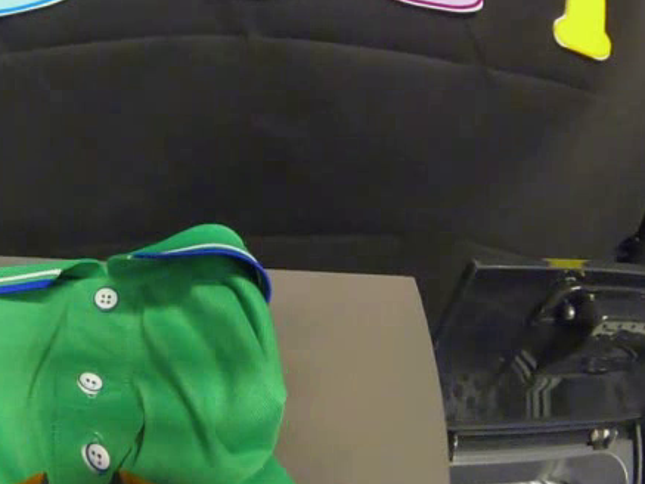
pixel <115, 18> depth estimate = 21.4 inches
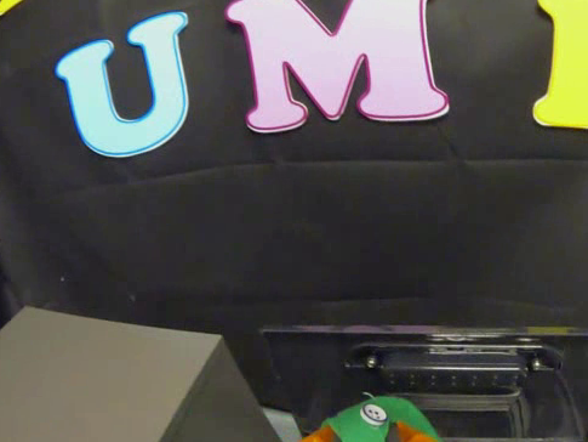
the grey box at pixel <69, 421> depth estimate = 11.6 inches
